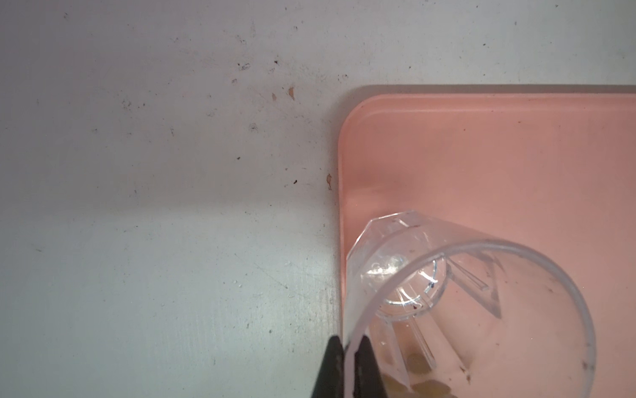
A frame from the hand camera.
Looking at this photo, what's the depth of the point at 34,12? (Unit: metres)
0.199 m from the camera.

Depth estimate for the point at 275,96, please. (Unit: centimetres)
Approximately 20.2 cm.

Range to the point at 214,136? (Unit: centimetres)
The point at 214,136 sits about 20.4 cm away.

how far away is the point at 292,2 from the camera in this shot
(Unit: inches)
7.8 in, roughly.

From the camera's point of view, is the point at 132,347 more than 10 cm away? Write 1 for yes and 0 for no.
1

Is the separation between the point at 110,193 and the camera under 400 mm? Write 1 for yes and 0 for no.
1

